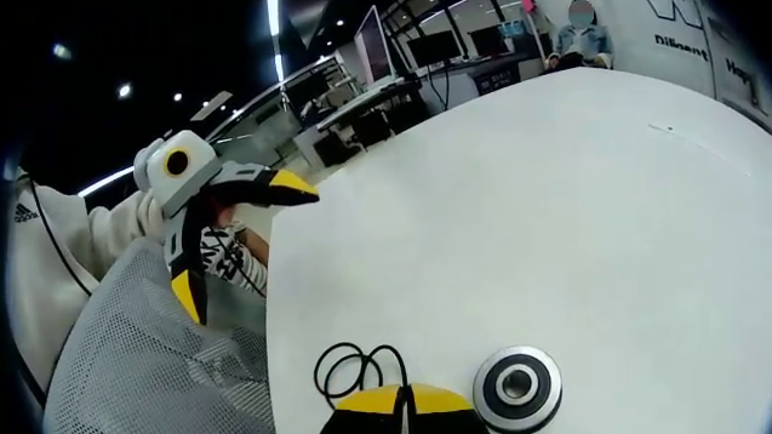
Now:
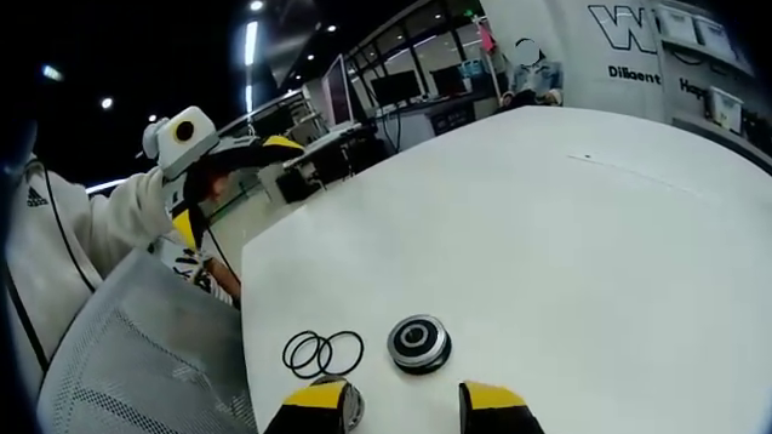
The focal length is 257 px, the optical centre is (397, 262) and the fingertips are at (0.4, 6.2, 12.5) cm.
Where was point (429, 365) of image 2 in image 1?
[533, 429]
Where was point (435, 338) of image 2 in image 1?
[548, 392]
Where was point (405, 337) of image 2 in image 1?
[502, 386]
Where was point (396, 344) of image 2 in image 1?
[487, 395]
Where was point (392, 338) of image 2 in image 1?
[480, 382]
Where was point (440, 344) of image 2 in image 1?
[553, 401]
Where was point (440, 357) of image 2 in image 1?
[549, 417]
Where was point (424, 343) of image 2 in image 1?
[531, 400]
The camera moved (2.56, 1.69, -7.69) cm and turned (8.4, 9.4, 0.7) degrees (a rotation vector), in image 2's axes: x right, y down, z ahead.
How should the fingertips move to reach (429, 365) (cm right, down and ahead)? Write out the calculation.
Same point in image 1: (533, 429)
Lens distortion: too large to triangulate
Estimated depth ≈ 15.8 cm
Right of the camera ≈ 2.1 cm
Down from the camera ≈ 6.7 cm
From the fingertips = (right, down, depth) − fingertips = (2.1, 6.7, 15.8) − (0.4, 6.2, 12.5) = (1.7, 0.5, 3.3) cm
Is that point where the fingertips would close? no
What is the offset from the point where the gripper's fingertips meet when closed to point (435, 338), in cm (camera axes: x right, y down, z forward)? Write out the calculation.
Same point in image 1: (548, 392)
Lens distortion: too large to triangulate
Estimated depth ≈ 16.3 cm
Right of the camera ≈ 2.5 cm
Down from the camera ≈ 5.0 cm
From the fingertips = (right, down, depth) − fingertips = (2.5, 5.0, 16.3) − (0.4, 6.2, 12.5) = (2.1, -1.2, 3.8) cm
Is that point where the fingertips would close? no
